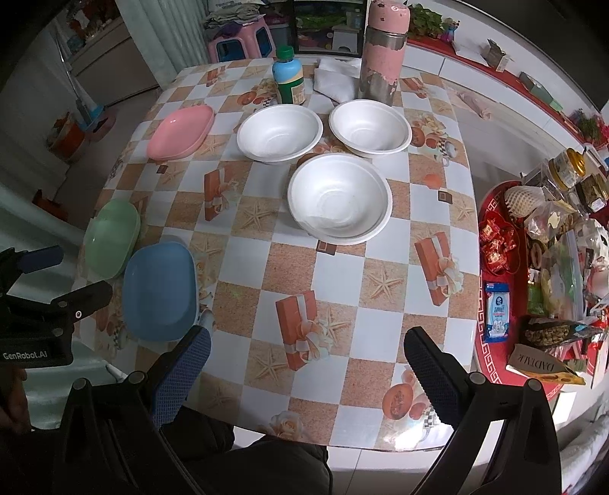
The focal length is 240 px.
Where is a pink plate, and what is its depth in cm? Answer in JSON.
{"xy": [182, 131], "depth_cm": 37.6}
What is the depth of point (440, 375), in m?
0.072
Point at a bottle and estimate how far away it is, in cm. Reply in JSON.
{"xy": [288, 76], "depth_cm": 29.5}
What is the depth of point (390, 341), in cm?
26.6
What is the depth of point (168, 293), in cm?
29.5
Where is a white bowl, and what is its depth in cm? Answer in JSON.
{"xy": [339, 198], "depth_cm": 31.8}
